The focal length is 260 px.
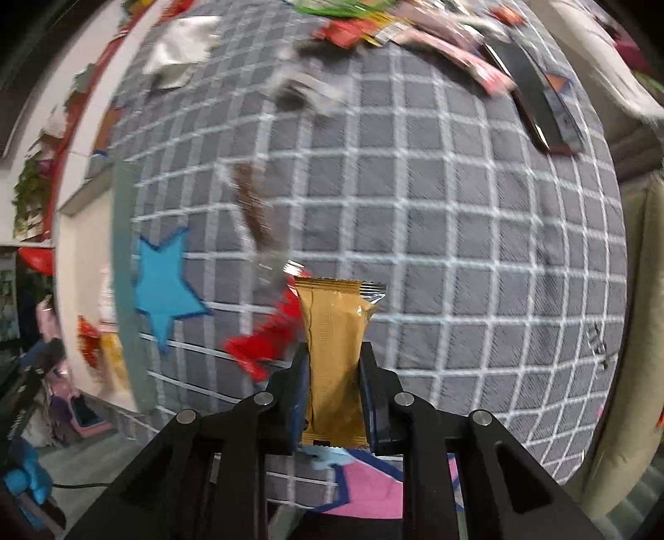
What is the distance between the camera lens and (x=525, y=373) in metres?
0.17

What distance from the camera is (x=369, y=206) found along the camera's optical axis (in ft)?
0.62

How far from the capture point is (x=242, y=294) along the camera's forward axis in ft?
0.67

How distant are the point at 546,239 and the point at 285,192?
0.23 metres

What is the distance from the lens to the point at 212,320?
0.21m

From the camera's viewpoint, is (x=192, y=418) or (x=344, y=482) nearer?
(x=192, y=418)

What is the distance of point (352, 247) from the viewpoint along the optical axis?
0.629 feet

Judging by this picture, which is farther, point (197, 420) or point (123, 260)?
point (123, 260)

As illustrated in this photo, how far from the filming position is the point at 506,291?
0.578 ft

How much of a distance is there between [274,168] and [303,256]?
0.08m

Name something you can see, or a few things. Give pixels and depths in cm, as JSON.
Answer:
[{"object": "gold bar packet", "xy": [334, 353], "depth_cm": 10.8}]

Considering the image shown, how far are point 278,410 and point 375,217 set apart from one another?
0.15m

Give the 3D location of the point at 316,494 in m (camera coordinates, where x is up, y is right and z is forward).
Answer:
(-0.220, -0.018, 0.201)

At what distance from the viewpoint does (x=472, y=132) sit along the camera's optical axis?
0.17 metres

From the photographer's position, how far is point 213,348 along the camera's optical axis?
0.691 feet

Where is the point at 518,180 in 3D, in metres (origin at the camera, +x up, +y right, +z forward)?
(0.092, 0.163, 0.170)

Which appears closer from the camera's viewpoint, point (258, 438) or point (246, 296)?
point (258, 438)

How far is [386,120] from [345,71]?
7.5cm
